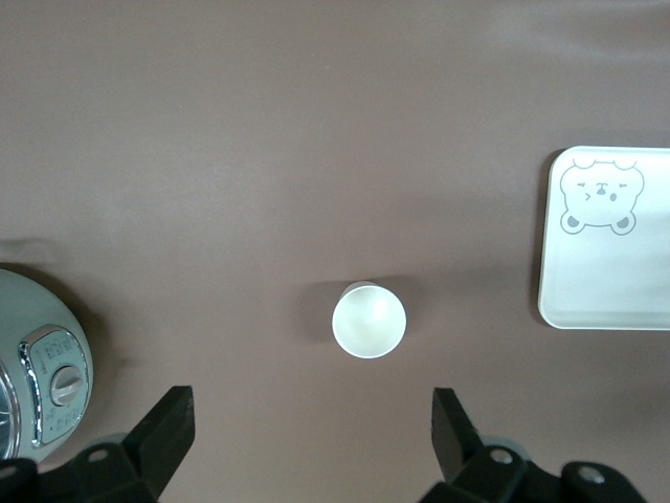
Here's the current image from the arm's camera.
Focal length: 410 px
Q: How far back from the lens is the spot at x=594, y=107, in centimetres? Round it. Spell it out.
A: forty-eight centimetres
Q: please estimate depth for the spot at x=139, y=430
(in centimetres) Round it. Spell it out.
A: twelve centimetres
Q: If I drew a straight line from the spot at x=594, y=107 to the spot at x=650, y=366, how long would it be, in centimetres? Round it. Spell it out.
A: thirty-four centimetres
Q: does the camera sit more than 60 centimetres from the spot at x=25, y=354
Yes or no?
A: no
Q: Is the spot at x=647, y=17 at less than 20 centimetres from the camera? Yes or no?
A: no
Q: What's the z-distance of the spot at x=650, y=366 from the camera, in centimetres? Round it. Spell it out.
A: fifty-two centimetres
